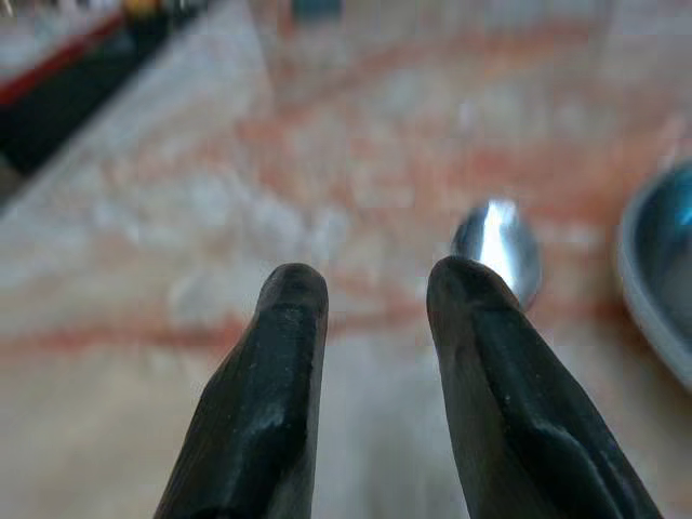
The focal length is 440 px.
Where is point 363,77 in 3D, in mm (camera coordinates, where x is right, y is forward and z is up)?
(13, 406, 170)

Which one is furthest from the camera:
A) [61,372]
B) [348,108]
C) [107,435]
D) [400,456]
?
[348,108]

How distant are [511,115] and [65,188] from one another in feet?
1.108

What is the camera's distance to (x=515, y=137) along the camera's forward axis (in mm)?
294

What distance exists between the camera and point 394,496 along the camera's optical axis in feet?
0.477

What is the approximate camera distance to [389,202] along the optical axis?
0.261m

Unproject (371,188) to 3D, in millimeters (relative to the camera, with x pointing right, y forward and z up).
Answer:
(14, 274, 45)

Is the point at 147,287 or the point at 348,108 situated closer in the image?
the point at 147,287

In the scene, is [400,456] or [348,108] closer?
[400,456]

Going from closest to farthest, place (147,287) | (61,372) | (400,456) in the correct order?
(400,456), (61,372), (147,287)

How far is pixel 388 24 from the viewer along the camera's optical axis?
51.3 centimetres

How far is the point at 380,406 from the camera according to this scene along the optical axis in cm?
16.9

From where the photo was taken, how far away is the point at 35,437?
0.182 metres

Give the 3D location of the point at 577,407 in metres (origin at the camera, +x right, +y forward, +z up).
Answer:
(0.031, 0.060, -0.020)

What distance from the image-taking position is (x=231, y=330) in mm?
208

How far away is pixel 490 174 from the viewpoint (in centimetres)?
26.8

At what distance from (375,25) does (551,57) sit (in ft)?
0.736

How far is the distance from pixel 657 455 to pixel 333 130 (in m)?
0.278

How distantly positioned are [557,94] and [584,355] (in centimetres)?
23.6

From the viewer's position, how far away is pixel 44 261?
0.885ft

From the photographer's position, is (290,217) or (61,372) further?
(290,217)

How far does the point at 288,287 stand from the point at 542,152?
0.244 m

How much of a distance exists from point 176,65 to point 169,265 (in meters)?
0.366
